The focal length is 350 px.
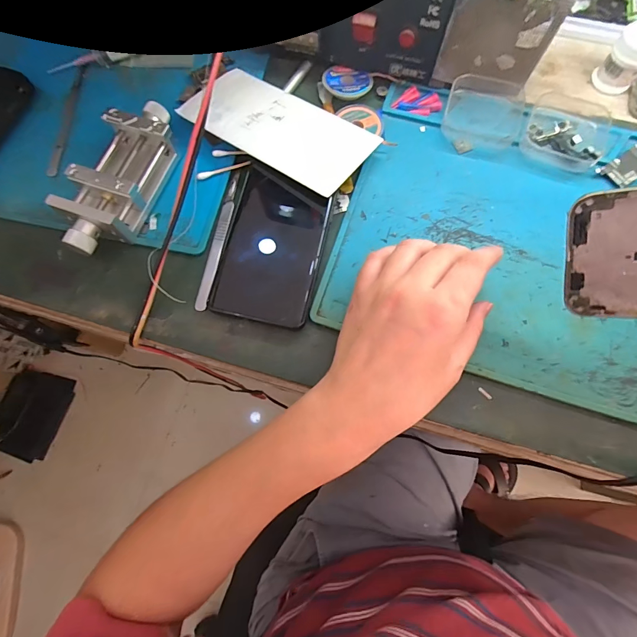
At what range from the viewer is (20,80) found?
32.6 cm

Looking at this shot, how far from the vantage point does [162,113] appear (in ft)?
0.981

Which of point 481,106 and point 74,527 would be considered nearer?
point 481,106

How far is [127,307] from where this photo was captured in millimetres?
278

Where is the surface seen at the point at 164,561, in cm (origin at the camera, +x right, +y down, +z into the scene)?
(-9.7, 15.3, 22.4)

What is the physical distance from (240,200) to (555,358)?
0.274 meters

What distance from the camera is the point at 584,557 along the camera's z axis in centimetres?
46.3

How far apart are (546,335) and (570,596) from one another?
0.398 meters

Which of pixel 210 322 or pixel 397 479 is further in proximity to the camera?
pixel 397 479

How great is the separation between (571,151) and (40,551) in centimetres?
133.2

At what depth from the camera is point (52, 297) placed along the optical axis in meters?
0.278

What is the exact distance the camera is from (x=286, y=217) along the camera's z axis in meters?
0.302

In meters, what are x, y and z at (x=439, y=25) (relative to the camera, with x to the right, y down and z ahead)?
(0.094, -0.229, 0.277)

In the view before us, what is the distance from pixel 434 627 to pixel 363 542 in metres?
0.150

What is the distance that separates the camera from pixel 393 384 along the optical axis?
0.666ft

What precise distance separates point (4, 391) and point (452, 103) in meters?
1.225

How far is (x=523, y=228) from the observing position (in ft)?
0.939

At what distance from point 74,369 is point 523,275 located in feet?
3.649

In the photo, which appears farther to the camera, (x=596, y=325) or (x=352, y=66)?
(x=352, y=66)

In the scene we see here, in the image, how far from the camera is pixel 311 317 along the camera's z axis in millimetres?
270

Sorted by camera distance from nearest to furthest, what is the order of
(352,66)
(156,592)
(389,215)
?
(156,592), (389,215), (352,66)

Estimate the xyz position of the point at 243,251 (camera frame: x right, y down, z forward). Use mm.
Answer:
(-61, -54, 288)

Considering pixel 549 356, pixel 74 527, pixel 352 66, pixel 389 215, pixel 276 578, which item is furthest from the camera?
pixel 74 527
